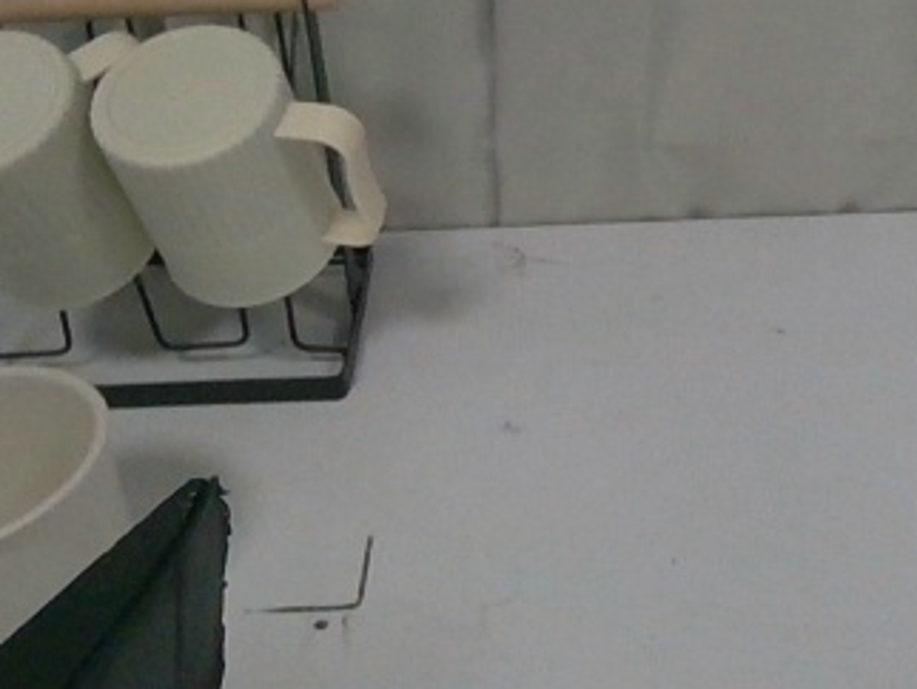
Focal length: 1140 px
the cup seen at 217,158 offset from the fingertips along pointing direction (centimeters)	30
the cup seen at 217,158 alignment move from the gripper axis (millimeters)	132 left / 116 down
